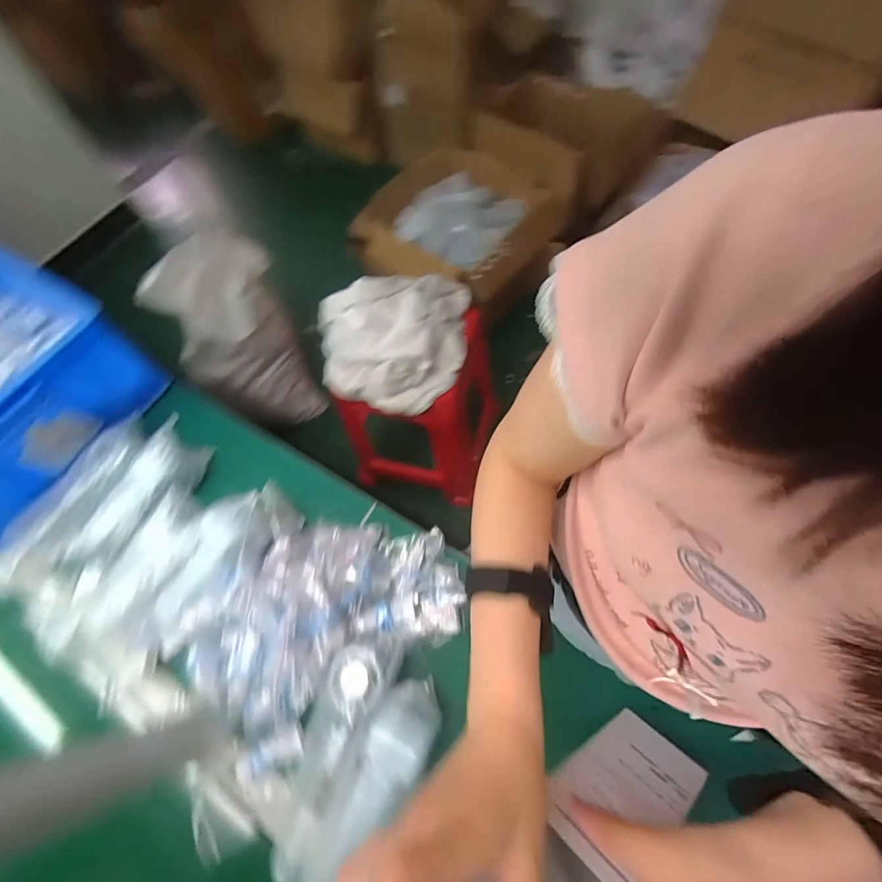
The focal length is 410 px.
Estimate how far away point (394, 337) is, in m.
0.78
